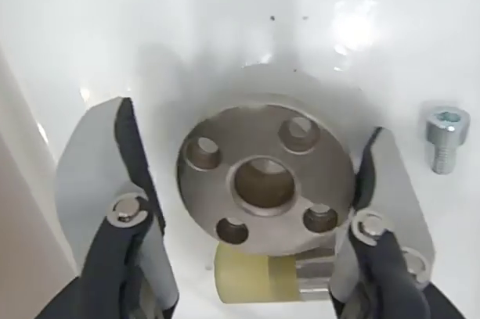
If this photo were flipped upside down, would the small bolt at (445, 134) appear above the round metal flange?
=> no
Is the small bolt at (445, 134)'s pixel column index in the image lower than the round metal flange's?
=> no
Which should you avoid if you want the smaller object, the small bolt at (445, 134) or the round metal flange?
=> the round metal flange
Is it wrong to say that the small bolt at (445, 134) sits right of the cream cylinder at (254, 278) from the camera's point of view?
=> no
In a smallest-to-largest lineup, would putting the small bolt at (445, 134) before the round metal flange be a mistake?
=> no
